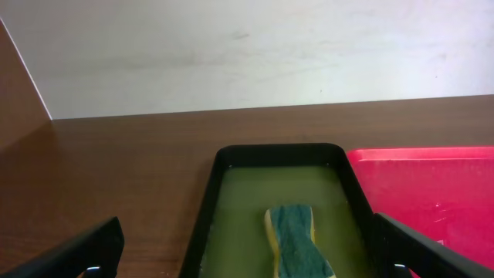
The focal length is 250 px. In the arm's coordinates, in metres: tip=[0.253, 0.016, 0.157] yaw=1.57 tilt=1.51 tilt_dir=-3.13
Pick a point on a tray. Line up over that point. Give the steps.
Tray: at (428, 184)
Where the gripper would land: below the image
Error right in the image: about 0.239 m
Error up in the image: about 0.205 m
Image right, in the arm's axes = (cos(yaw), sin(yaw)) = (cos(1.57), sin(1.57)) = (0.001, 1.000)
Image up, in the arm's axes = (-sin(yaw), cos(yaw)) = (-1.000, 0.001)
Move = error right * image right + error up * image up = 0.239 * (0.001, 1.000) + 0.205 * (-1.000, 0.001) = (-0.205, 0.239) m
Target = tip + move = (0.253, 0.016) + (-0.205, 0.239) = (0.048, 0.255) m
Length of the move = sqrt((-0.205)^2 + 0.239^2) = 0.315 m
Already lined up (within 0.02 m)? 0.315 >= 0.02, so no
